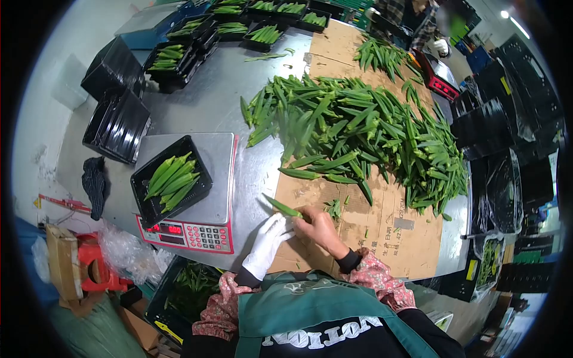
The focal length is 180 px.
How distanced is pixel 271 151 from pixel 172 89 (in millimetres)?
484

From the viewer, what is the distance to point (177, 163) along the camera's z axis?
0.356 metres

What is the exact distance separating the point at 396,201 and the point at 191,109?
2.490ft

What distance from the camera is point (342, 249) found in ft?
1.199

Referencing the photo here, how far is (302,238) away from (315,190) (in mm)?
140

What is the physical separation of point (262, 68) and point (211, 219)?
0.550 metres

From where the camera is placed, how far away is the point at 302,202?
0.510 m

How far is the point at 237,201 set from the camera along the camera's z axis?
1.619 feet

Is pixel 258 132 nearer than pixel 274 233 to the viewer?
No

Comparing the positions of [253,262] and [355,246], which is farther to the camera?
[355,246]

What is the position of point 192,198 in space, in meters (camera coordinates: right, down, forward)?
(-0.223, 0.043, 0.370)

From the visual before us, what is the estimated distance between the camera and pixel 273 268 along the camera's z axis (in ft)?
1.509

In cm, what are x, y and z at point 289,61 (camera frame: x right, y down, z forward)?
(-0.9, -45.7, 60.6)

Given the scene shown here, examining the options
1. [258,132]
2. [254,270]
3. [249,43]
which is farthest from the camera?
[249,43]

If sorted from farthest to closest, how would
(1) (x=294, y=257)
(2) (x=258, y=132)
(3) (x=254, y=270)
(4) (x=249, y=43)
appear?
(4) (x=249, y=43)
(2) (x=258, y=132)
(1) (x=294, y=257)
(3) (x=254, y=270)

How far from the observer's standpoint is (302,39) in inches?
25.09

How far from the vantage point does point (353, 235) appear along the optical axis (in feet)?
1.656

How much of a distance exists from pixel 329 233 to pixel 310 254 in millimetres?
156

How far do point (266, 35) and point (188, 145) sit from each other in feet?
1.870

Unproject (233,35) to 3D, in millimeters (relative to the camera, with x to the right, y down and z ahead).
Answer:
(-246, -608, 568)

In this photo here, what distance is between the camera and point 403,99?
0.643 m

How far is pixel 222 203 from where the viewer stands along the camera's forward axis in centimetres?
38.3
